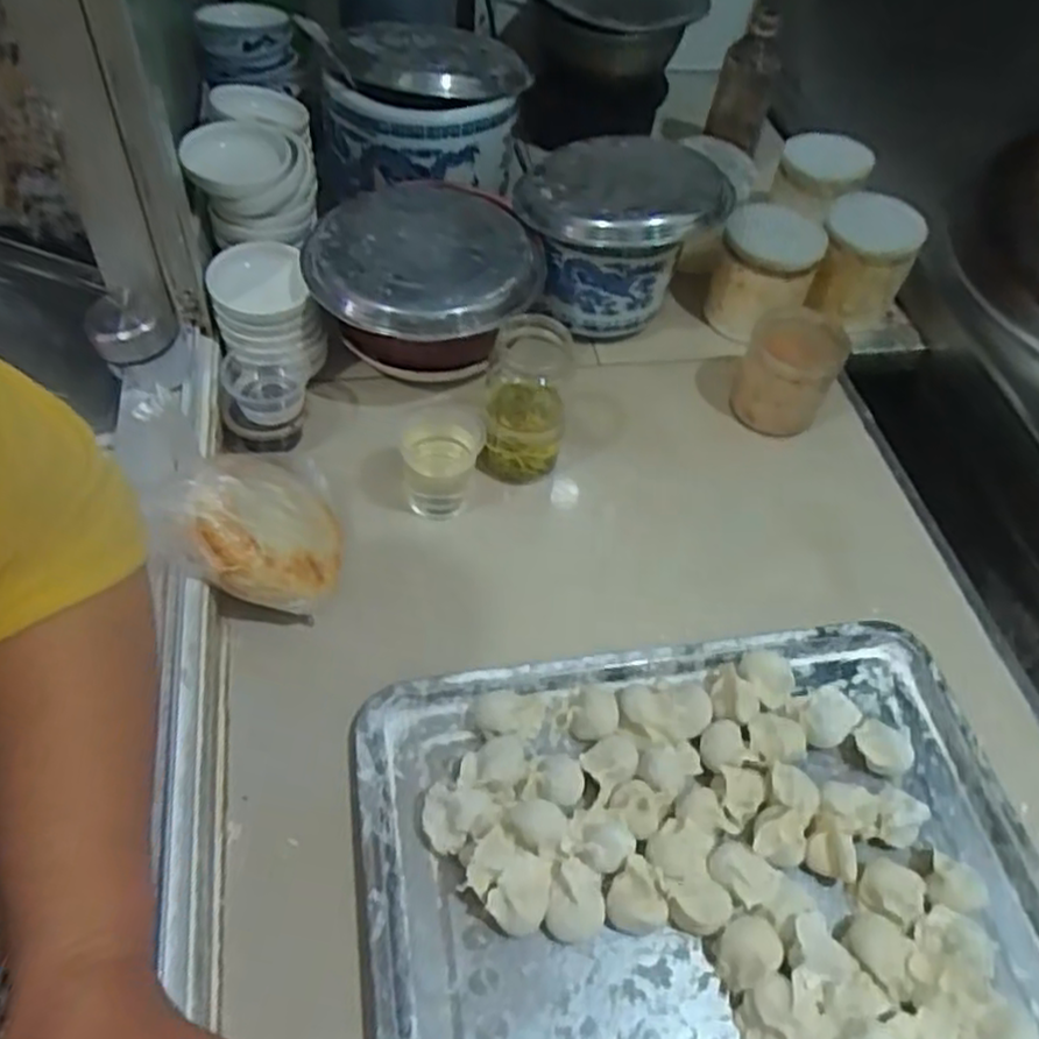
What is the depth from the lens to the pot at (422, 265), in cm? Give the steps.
Edges: (302, 273), (545, 273)
Actual size parallel to the image plane ≈ 21.9 cm
Apparent size = 545 − 302 = 243 px
Focal length ≈ 840 px
Distance from the camera = focal length × actual size / apparent size = 840 × 21.9 / 243 = 75.7 cm
